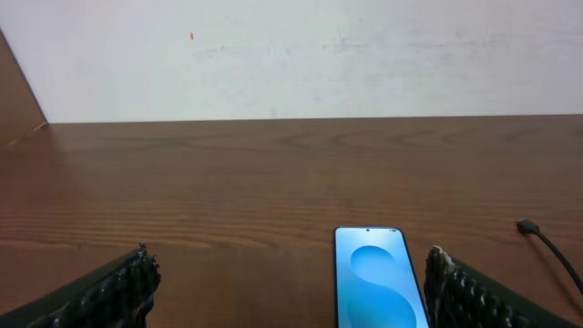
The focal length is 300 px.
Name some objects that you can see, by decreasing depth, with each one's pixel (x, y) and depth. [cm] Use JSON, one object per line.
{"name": "black charging cable", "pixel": [526, 226], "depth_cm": 32.4}
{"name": "blue smartphone", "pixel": [377, 286], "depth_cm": 26.6}

